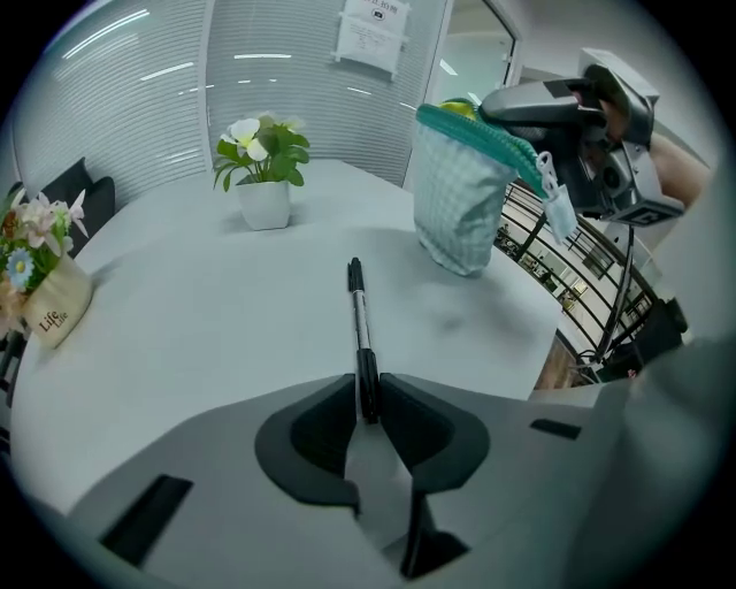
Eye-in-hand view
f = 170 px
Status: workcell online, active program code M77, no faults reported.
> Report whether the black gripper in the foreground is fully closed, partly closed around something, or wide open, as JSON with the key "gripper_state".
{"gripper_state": "partly closed around something"}
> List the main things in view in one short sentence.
A white table holds two potted flower arrangements, with a black-and-white pen, a fabric pouch, a second gripper held by a hand, and a dark gripper in the foreground also in view.
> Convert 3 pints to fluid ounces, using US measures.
Three US pints equal 48 US fluid ounces.
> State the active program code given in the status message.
The active program code is M77.
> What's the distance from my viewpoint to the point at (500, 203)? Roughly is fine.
About 11 centimetres.
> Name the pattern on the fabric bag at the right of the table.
Checked, light-coloured squares
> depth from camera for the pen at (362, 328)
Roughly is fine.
About 13 centimetres.
